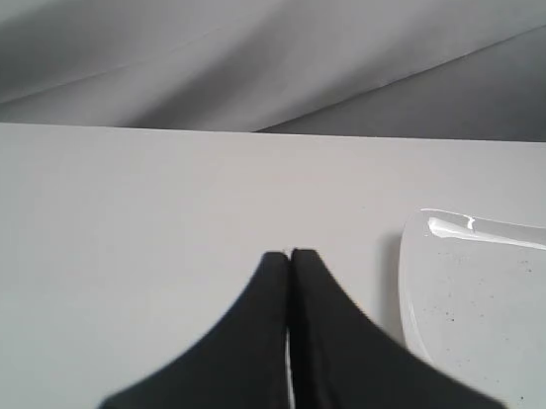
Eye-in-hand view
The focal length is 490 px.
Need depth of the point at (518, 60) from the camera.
The point at (518, 60) sits about 0.706m away.

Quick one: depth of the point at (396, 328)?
I'd estimate 0.349m.

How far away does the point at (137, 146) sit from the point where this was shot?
0.547m or so.

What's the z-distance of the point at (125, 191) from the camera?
About 0.475m from the camera.

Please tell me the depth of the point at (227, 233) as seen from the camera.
Looks like 0.427m.

